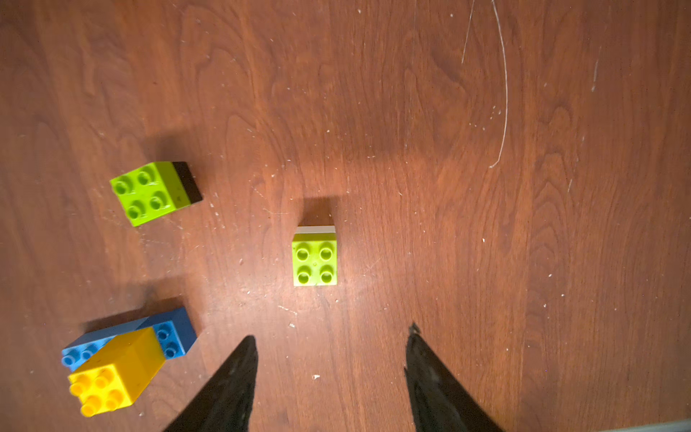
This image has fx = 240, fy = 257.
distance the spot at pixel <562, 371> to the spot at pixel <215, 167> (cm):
39
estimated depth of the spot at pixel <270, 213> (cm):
23
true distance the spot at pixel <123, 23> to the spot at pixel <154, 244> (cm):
18
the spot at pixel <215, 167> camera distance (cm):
22
